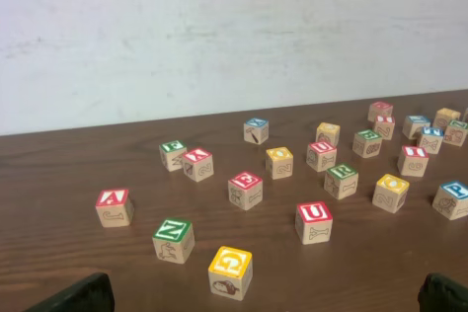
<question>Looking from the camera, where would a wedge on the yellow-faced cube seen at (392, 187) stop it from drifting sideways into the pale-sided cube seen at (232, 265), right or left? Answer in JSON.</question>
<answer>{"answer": "left"}</answer>
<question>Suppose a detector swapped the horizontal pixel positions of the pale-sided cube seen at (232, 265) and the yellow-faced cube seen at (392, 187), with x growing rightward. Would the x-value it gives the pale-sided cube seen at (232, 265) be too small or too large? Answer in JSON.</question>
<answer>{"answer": "too large"}</answer>
